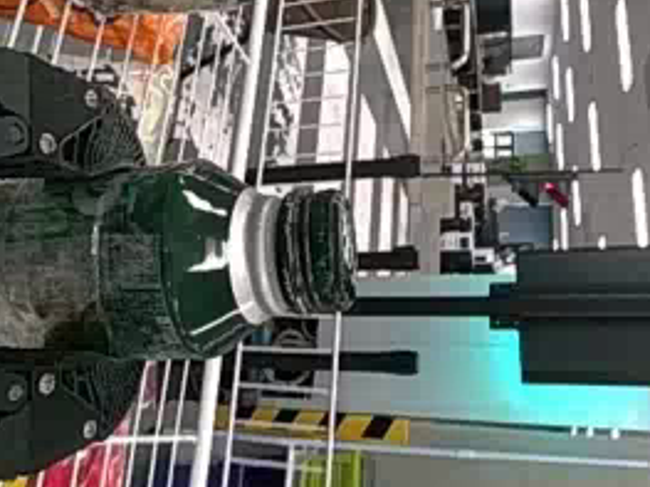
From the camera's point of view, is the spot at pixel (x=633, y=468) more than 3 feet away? Yes
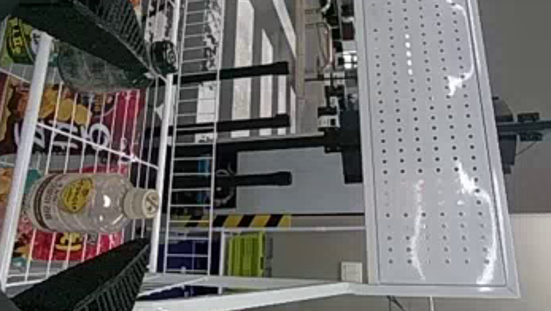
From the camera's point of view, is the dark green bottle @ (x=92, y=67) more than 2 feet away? No
